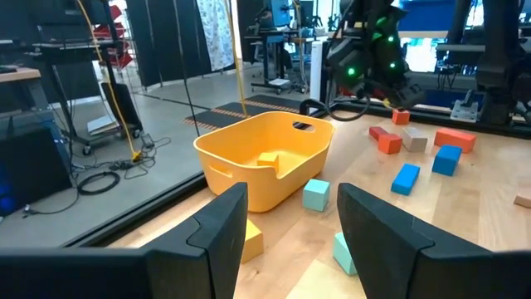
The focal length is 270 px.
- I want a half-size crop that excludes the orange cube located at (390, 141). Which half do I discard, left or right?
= right
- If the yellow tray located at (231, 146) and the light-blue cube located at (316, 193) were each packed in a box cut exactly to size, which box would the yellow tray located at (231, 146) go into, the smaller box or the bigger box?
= the bigger box
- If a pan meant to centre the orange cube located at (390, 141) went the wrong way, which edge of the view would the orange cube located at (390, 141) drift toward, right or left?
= right
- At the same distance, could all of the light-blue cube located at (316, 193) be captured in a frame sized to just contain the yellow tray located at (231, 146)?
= yes
